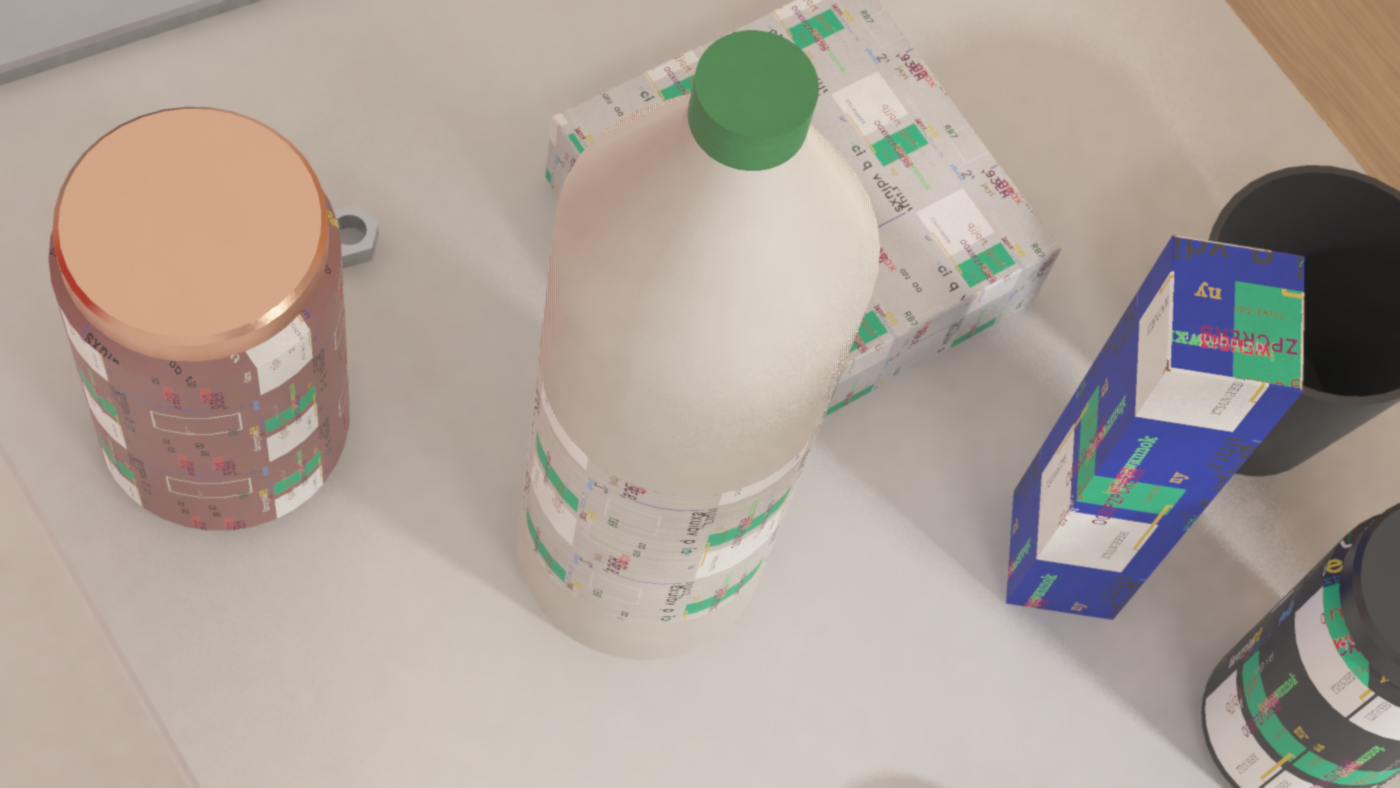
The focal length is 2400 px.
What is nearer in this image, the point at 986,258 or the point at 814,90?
the point at 814,90

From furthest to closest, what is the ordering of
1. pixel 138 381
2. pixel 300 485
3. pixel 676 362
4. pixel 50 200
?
1. pixel 50 200
2. pixel 300 485
3. pixel 138 381
4. pixel 676 362

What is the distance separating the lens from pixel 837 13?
90.0cm

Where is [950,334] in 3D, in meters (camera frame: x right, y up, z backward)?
(0.092, 0.022, -0.883)

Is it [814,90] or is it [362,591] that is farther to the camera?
[362,591]

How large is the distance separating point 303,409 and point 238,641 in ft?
0.325

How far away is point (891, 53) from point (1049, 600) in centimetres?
21.2

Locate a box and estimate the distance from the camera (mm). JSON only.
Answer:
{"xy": [1158, 424], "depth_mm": 710}

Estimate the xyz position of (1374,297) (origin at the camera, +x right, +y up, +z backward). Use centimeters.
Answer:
(24.4, 3.5, -86.6)

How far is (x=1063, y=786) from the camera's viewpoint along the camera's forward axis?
0.835m

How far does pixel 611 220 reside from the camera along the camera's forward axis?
2.020 feet

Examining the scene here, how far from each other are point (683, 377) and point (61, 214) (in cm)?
21.2

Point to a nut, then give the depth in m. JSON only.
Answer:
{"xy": [360, 223], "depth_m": 0.887}

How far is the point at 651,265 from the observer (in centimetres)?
60.9

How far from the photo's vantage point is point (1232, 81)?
37.92 inches

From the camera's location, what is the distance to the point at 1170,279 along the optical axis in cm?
69.0

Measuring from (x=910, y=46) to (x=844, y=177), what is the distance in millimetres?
283

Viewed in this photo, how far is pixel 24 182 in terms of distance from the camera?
885mm

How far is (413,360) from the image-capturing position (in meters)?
0.873
